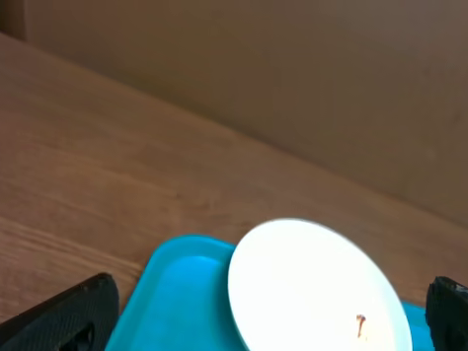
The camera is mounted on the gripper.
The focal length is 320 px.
Is the white plate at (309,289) inside 12 cm of the manipulator's finger tips? (yes/no) no
